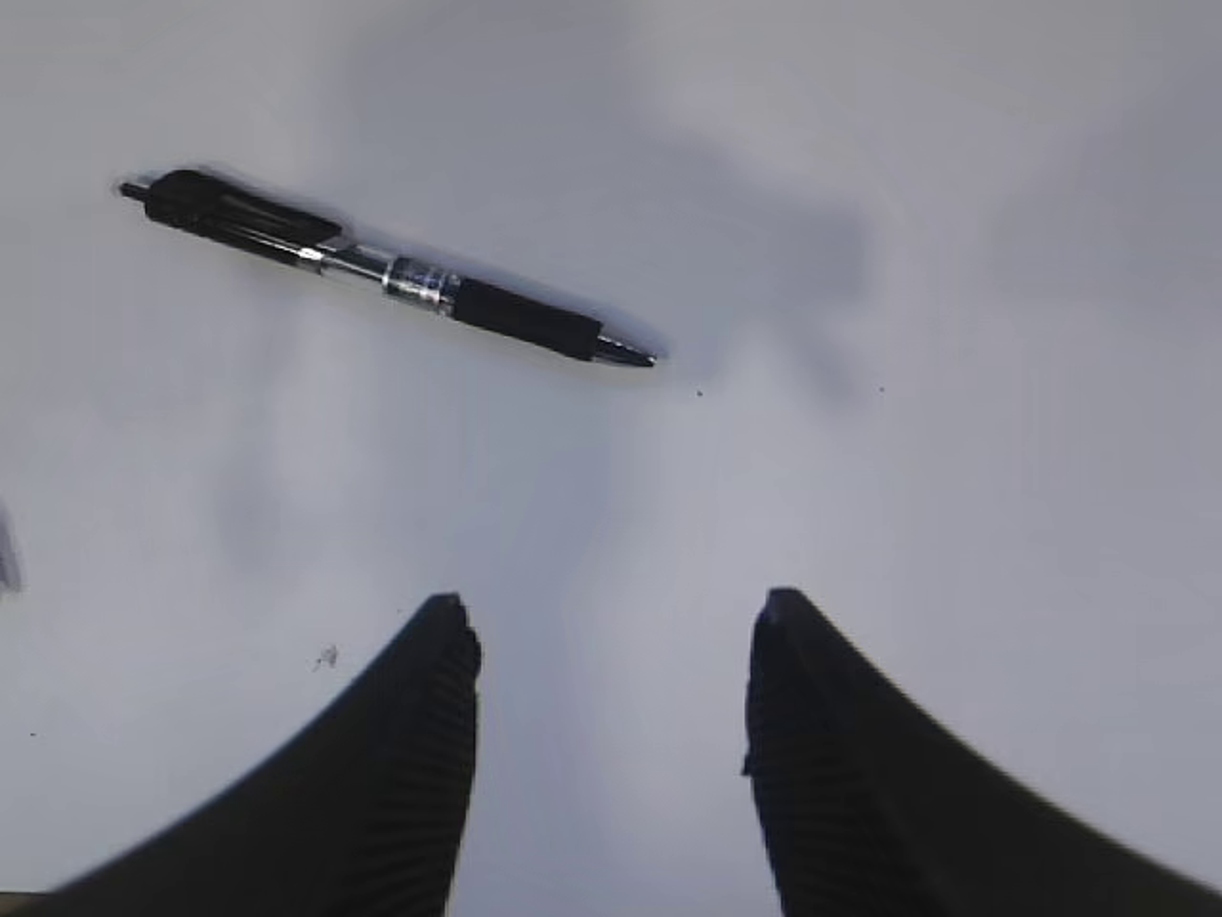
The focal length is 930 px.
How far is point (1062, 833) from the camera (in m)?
0.069
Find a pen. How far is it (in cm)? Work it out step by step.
Location: (205, 205)
Endpoints: (135, 181), (651, 353)
Size in the image = √((651 − 135)² + (353 − 181)²) = 544 px
Actual size ≈ 14.7 cm
Distance from the camera = focal length × actual size ÷ size in the image = 930 × 14.7 ÷ 544 = 25.1 cm
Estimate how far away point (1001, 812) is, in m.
0.072
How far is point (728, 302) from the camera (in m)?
0.245
